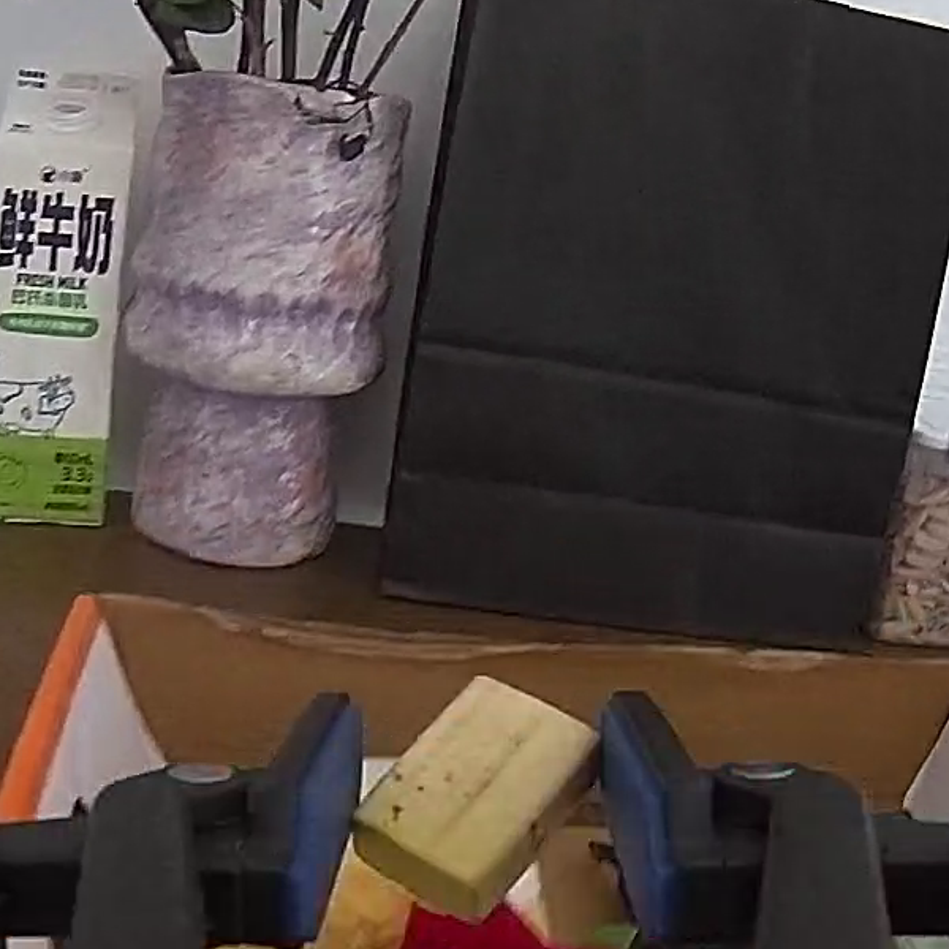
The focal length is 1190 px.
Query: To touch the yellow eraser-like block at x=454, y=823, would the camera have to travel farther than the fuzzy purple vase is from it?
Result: No.
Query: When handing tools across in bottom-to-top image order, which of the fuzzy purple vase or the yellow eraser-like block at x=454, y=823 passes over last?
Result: The fuzzy purple vase.
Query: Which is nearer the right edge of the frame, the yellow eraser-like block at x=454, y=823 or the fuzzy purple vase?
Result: The yellow eraser-like block.
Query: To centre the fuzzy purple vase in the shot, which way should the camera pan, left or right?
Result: Left.
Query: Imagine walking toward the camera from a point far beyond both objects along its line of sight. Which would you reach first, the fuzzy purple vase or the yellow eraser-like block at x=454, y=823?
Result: The fuzzy purple vase.
